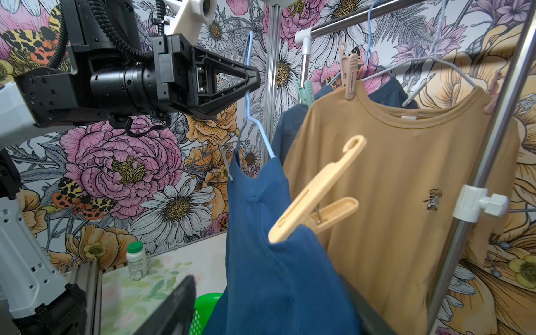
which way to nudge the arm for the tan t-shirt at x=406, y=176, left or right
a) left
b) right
b) right
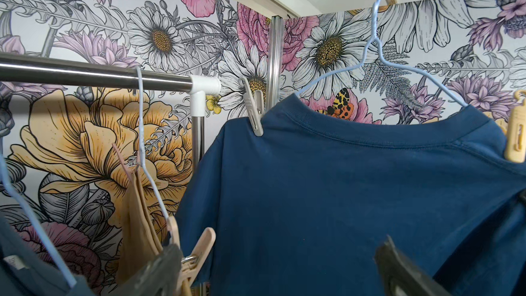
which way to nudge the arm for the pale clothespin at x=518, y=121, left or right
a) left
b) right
b) right
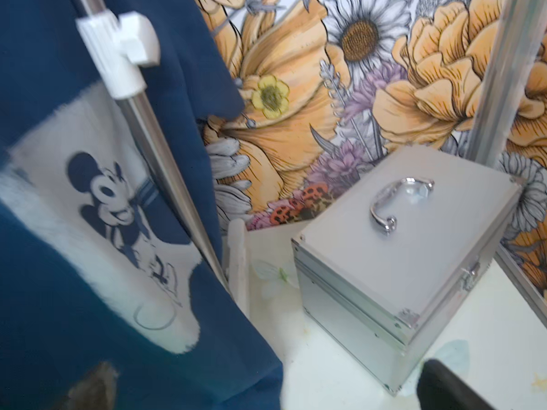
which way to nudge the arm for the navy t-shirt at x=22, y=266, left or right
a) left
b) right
a) left
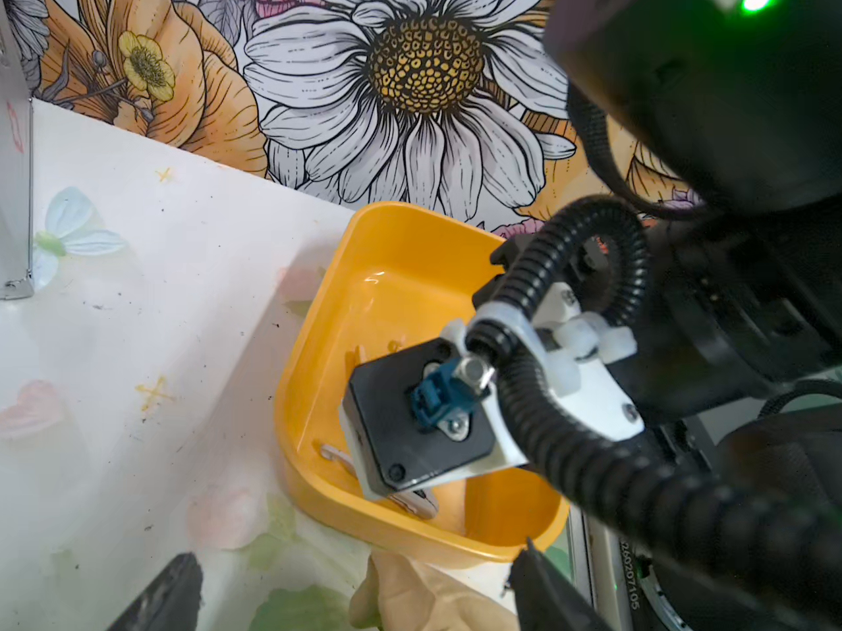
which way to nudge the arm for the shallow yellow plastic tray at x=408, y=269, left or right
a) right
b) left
a) right
